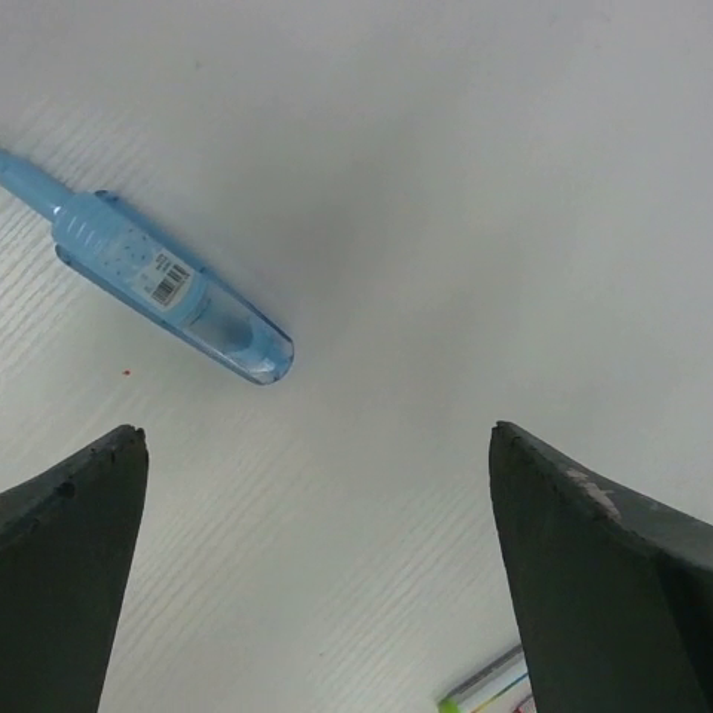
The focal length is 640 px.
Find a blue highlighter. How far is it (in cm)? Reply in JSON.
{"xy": [116, 248], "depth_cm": 19.6}
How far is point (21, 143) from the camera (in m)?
0.196
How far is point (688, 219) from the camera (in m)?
0.263
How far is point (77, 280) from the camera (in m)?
0.207
